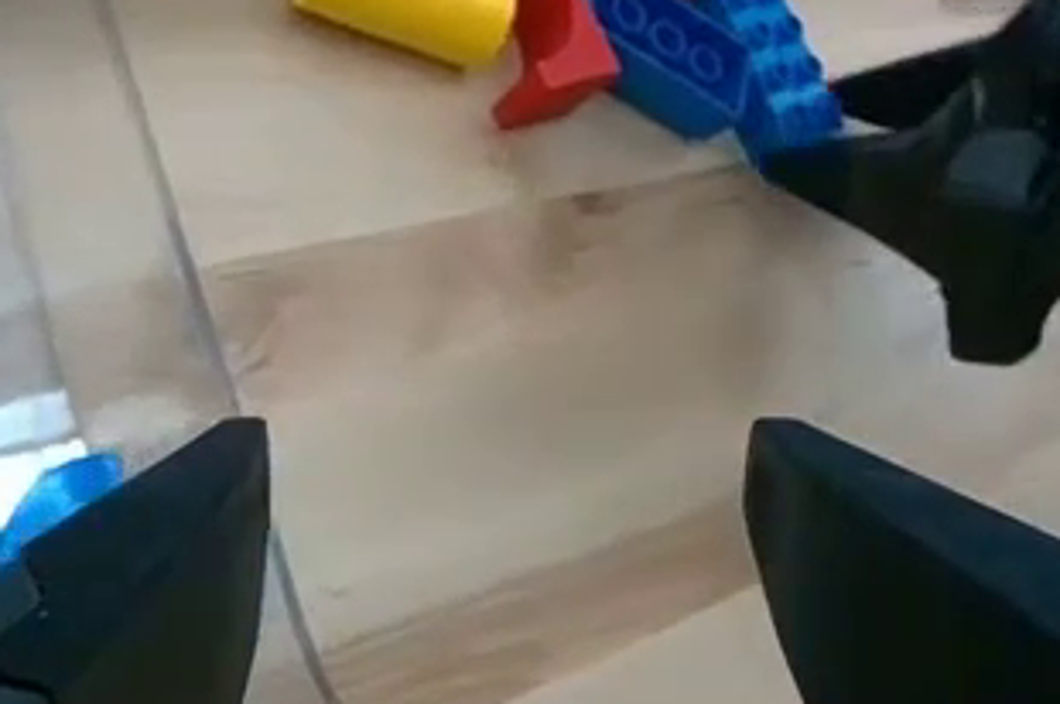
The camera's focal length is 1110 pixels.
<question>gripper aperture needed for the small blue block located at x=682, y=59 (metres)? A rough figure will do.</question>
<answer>0.04m</answer>
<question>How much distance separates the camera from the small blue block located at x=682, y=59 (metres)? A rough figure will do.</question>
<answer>0.37m</answer>
